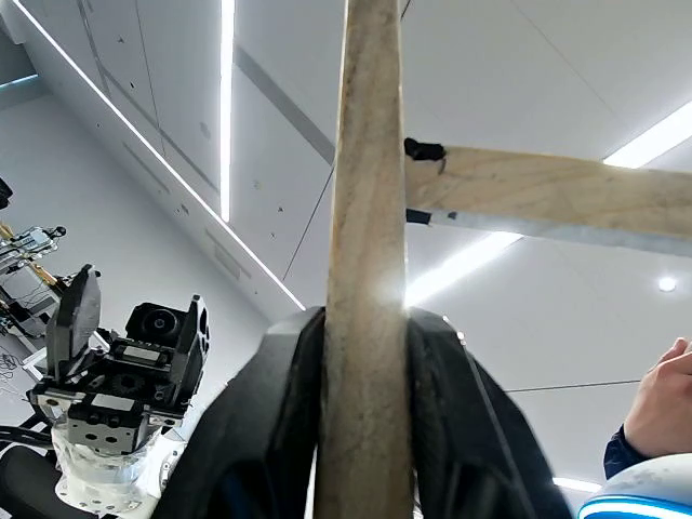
Question: Range to the spot at (74, 402) (centimeters)? No need to be exact. Answer in JSON.
Answer: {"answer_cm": 19}

Question: What is the distance between the camera and the spot at (663, 197) (centimeters)? No need to be exact. Answer in JSON.
Answer: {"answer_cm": 10}

Question: Depth reading at the spot at (551, 178) (centimeters)? No need to be exact. Answer in JSON.
Answer: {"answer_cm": 10}

Question: Is the spot at (325, 343) farther from the camera than the spot at (455, 162), or is it the other way around? Answer in JSON.
Answer: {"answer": "spot at (455, 162)"}

Question: depth of the spot at (140, 374) relative to the spot at (517, 207), how much more
(Unit: centimeters) No need to be exact. Answer in JSON.
Answer: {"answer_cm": 11}

Question: If you measured straight from the spot at (140, 374) to the spot at (517, 207) with a ruler, what would you get (centimeters)? No need to be exact. Answer in JSON.
Answer: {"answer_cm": 23}

